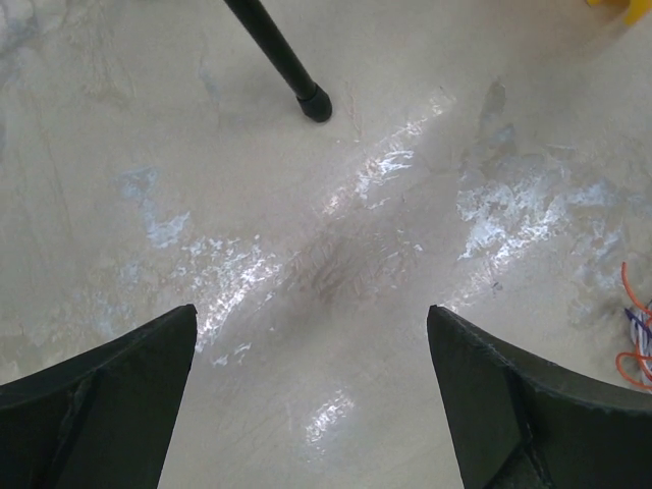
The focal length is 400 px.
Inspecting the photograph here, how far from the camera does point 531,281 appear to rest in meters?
0.264

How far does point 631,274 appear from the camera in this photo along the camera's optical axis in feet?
0.861

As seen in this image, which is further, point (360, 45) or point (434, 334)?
point (360, 45)

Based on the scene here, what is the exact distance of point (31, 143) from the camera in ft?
0.875

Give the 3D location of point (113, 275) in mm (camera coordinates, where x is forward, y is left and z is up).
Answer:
(268, 149, -19)

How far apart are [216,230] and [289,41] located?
13.5 centimetres

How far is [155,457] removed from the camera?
0.368ft

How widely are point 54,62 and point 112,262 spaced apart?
0.460 ft

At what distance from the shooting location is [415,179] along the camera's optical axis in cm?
26.3

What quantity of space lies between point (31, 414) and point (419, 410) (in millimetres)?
244

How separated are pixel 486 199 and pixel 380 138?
0.081 m

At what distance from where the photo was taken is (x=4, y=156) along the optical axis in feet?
0.877

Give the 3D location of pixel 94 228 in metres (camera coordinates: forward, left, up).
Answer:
(0.268, 0.162, 0.013)

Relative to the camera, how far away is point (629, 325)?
264 mm

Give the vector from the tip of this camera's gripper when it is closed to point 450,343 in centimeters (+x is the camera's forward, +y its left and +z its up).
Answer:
(-2.9, -4.4, -0.5)

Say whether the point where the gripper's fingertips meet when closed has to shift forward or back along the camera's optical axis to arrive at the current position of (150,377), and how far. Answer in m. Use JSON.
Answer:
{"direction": "back", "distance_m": 0.040}

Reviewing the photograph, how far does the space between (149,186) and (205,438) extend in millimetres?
176

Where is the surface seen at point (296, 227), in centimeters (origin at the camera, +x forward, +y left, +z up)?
(26.5, 2.4, 1.3)

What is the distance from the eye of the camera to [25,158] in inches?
10.52

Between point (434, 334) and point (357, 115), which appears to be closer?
point (434, 334)

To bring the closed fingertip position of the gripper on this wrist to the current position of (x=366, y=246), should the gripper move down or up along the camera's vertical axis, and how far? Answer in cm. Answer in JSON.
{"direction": "up", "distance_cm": 2.5}

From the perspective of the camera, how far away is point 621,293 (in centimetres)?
26.3

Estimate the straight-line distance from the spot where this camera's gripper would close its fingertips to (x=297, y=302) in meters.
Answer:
0.120

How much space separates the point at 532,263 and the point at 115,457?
254mm

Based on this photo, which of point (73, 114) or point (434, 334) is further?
point (73, 114)
